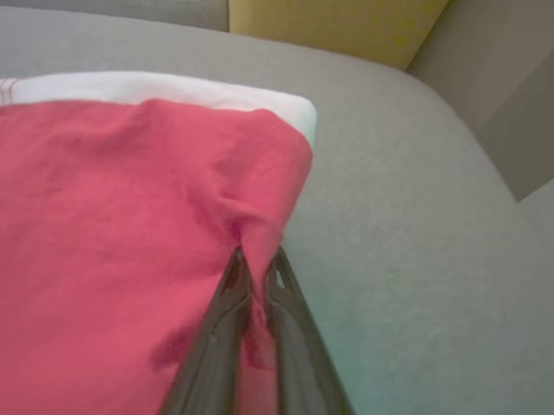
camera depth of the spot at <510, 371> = 6 inches
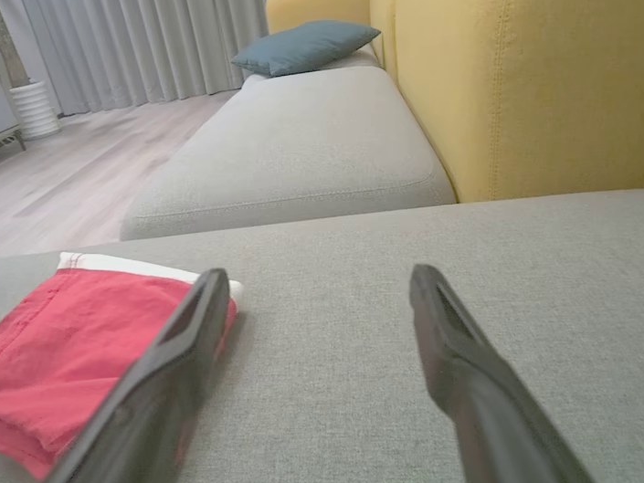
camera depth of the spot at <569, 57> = 21 inches
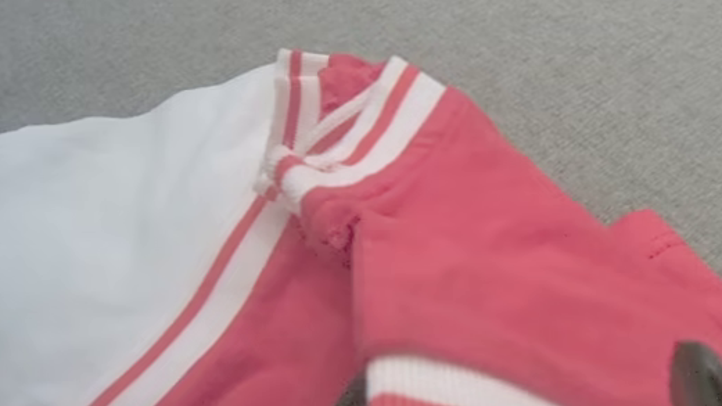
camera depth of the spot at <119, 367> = 7 inches
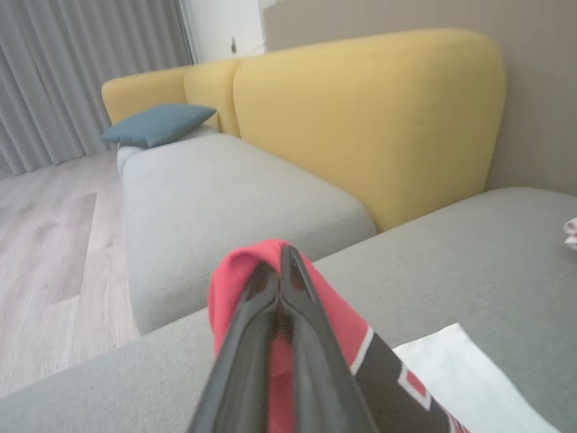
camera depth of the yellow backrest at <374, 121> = 27 inches
